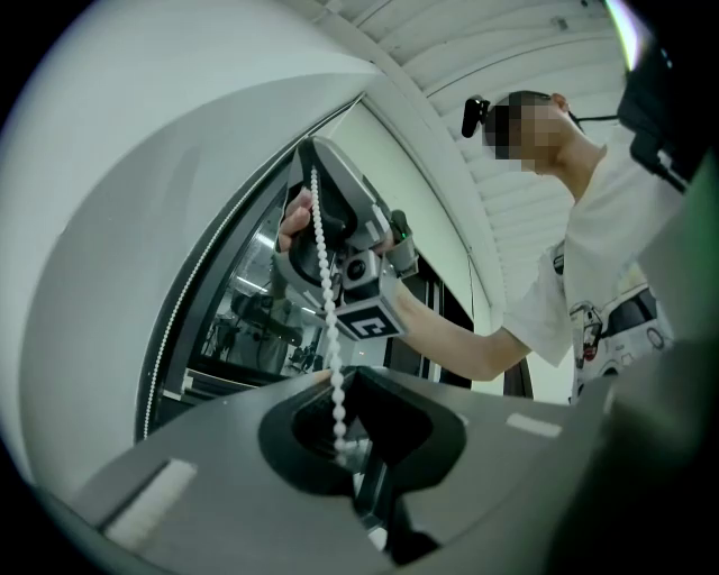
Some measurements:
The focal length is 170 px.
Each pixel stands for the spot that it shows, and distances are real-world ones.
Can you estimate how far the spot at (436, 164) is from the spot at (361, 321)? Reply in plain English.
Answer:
Going straight from the spot at (361, 321) to the spot at (436, 164) covers 140.0cm.
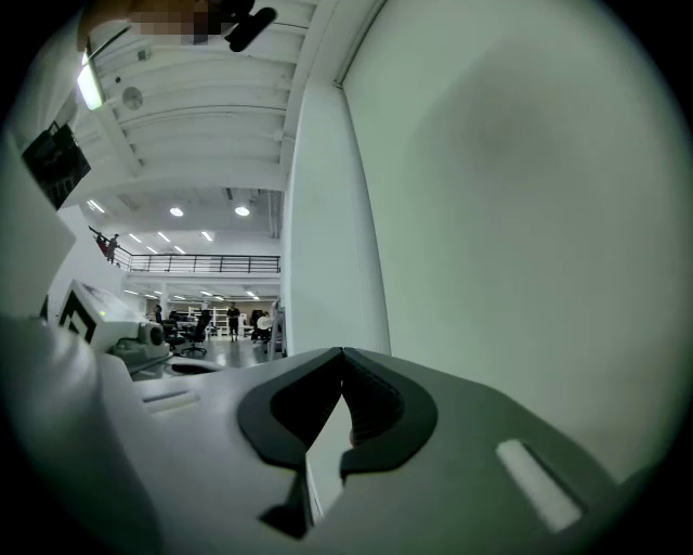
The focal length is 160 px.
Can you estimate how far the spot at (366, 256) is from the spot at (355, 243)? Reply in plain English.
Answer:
Going straight from the spot at (355, 243) to the spot at (366, 256) covers 4.3cm.
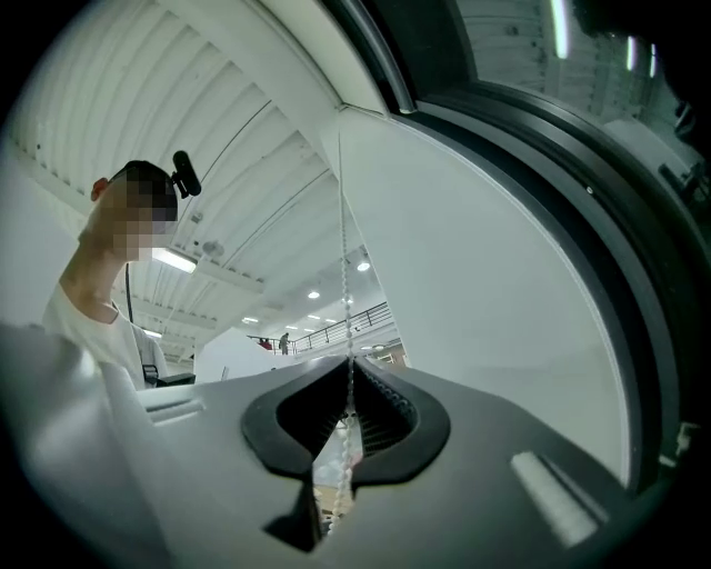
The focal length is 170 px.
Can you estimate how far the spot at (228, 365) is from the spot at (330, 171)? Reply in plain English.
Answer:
Going straight from the spot at (330, 171) to the spot at (228, 365) covers 507.6cm.
